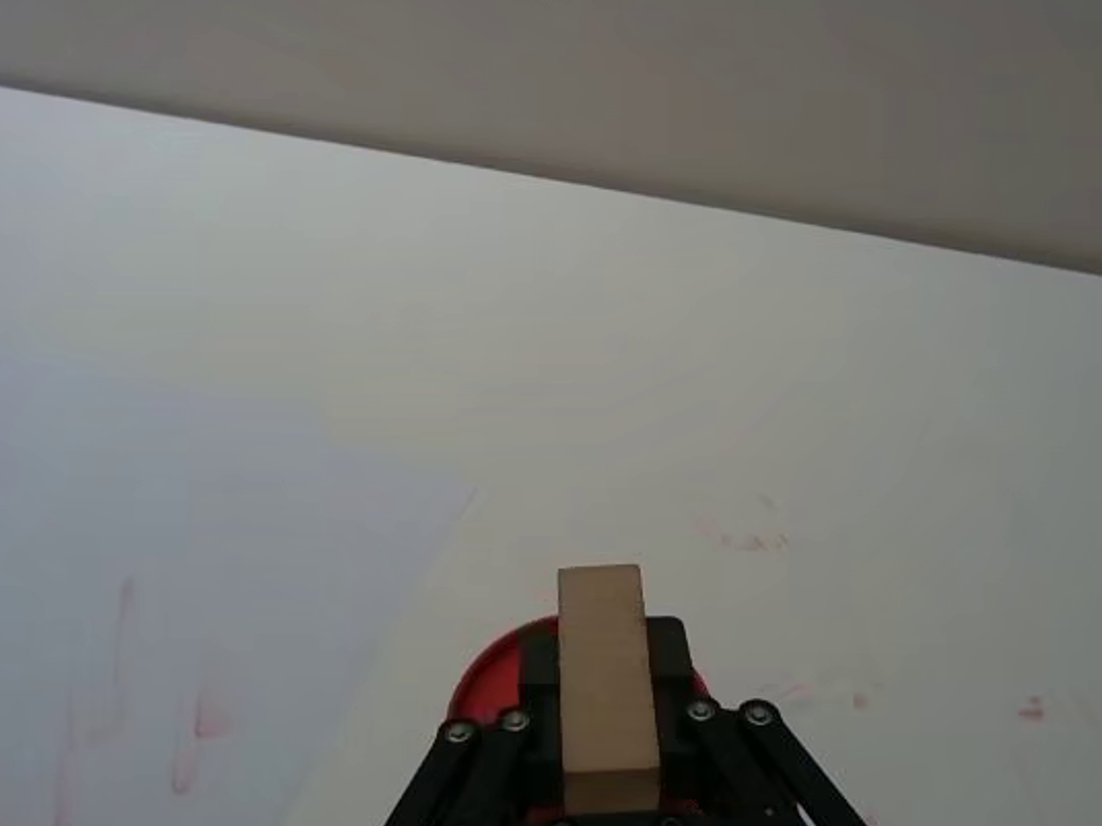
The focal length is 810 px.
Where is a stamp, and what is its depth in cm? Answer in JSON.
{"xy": [604, 612], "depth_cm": 15.7}
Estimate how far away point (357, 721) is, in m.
0.208
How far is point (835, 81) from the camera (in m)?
0.330
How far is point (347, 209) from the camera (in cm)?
35.7
